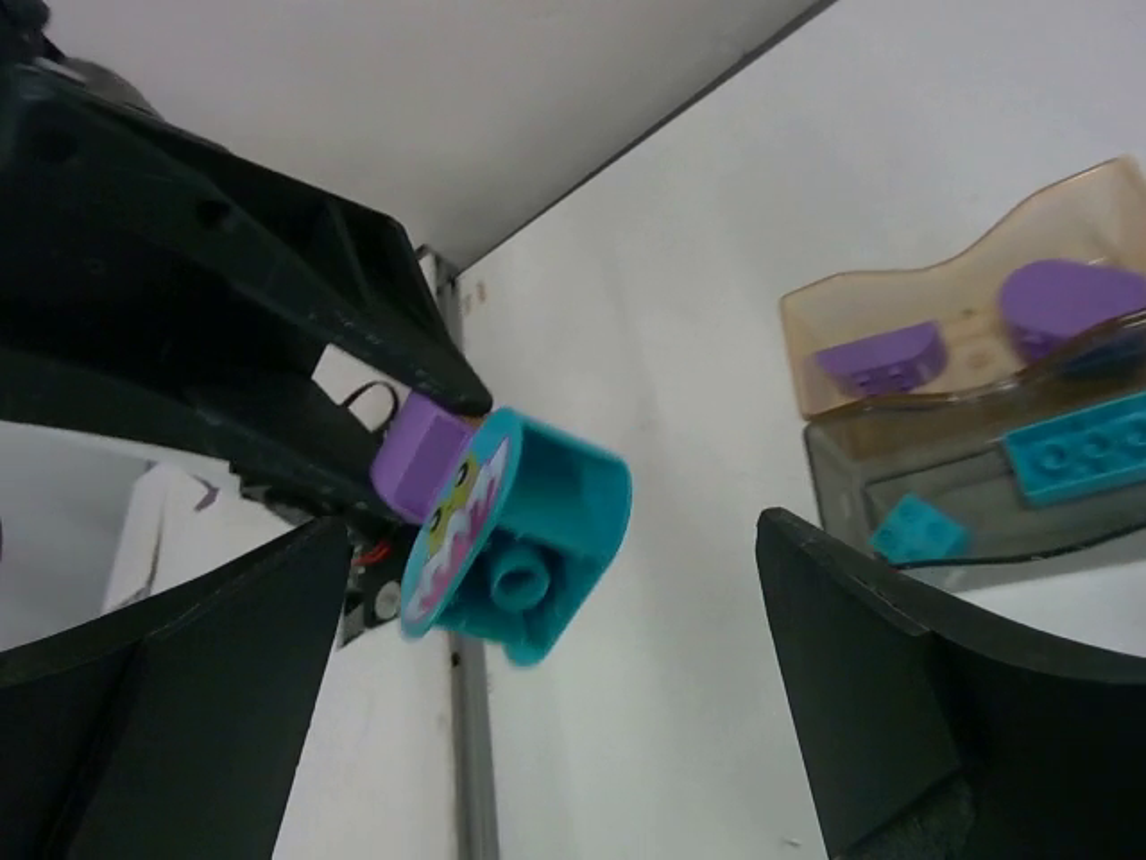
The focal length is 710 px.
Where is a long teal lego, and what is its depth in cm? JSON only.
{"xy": [1084, 452], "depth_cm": 30.2}
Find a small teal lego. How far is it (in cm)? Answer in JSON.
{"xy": [527, 524], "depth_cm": 15.4}
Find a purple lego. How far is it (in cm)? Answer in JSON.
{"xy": [901, 359], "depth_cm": 35.8}
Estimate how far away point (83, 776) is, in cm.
7.1
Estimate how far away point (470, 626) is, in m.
0.16
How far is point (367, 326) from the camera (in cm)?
18.3
